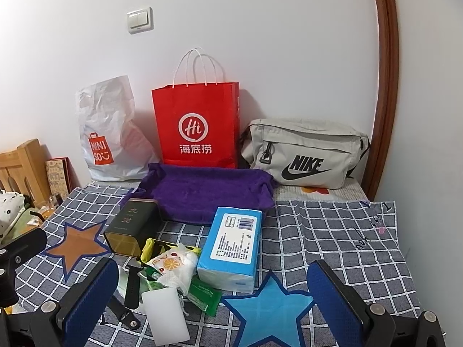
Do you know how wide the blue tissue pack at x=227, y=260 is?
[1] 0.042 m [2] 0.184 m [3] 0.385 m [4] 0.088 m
4
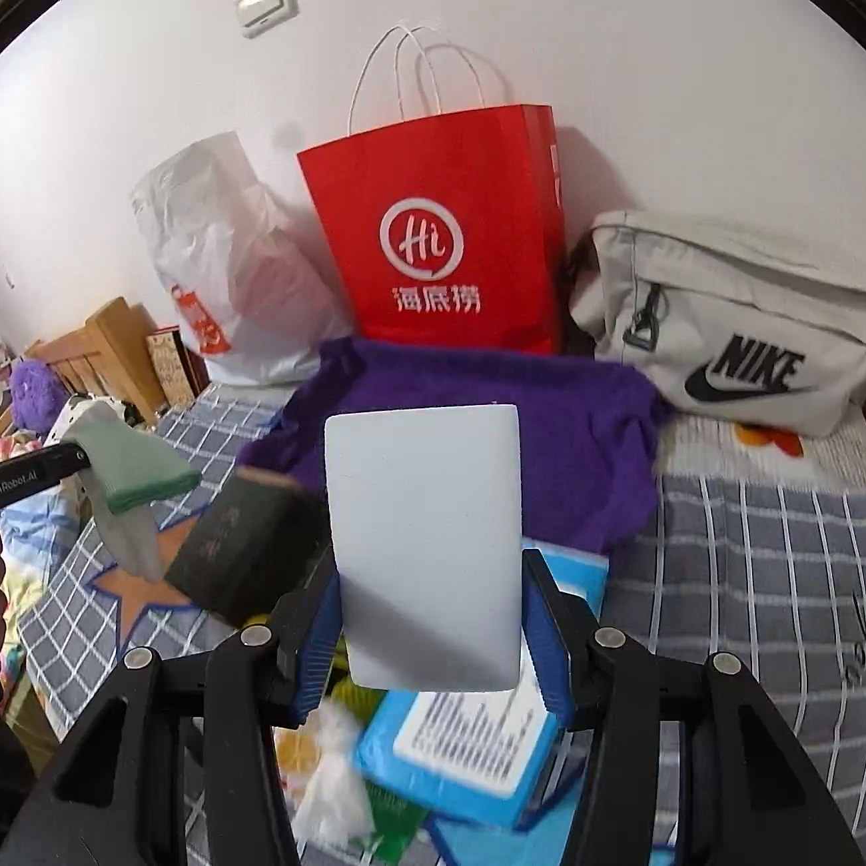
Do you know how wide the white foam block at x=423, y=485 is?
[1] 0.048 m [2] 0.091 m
1
